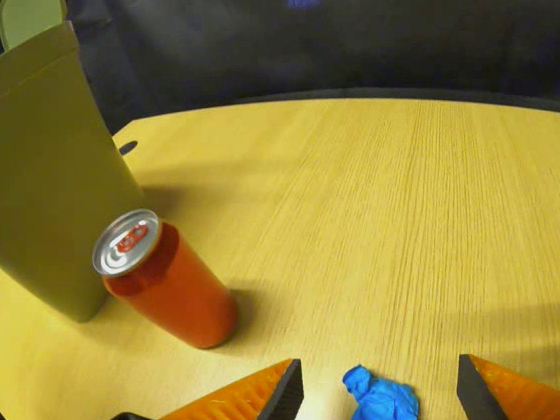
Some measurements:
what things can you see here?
there's a red can, a crumpled blue thing, an olive-coloured bin or box, a wooden table and the orange and black gripper fingers.
So how far away from us is the desk located at [438, 206] in this picture, in centimetres?
approximately 24 centimetres
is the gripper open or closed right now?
it's open
Pixel [101, 141] to pixel [153, 53], how far, in centimetres?
approximately 58 centimetres
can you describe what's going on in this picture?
a gripper with orange and black fingers is over a light wooden table, with a crumpled blue scrap near its fingers and a red can standing beside a big olive-coloured container.
Pixel [261, 208] is how far from the camera, in centimetres?
approximately 29 centimetres
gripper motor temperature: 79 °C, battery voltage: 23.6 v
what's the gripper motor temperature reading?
the gripper motor is at 79 °C.
Can you tell me whether pixel [459, 105] or pixel [101, 141] is closer to the camera?
pixel [101, 141]
